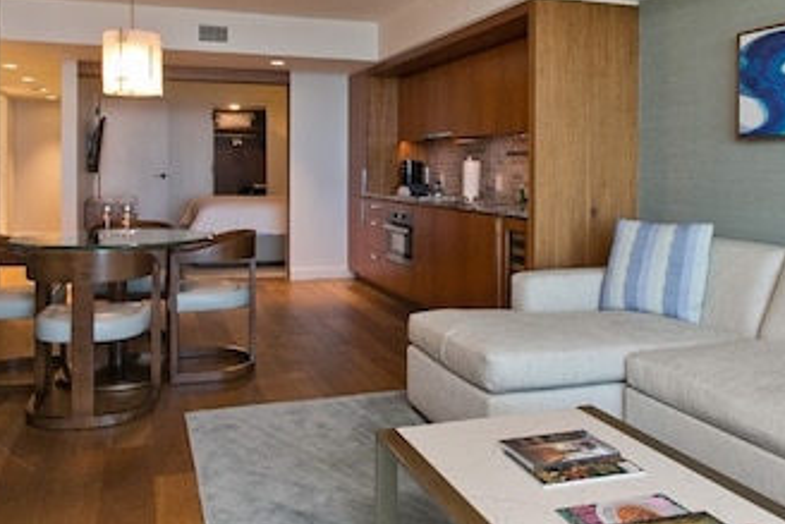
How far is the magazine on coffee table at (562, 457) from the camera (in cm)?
186.0
